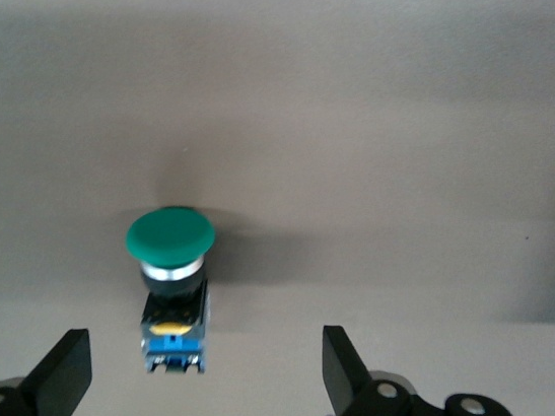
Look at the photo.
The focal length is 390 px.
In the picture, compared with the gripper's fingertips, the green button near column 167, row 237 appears higher.
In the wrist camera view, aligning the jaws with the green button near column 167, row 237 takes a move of 2cm to the left and 4cm up.
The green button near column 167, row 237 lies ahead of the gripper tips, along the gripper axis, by 1cm.
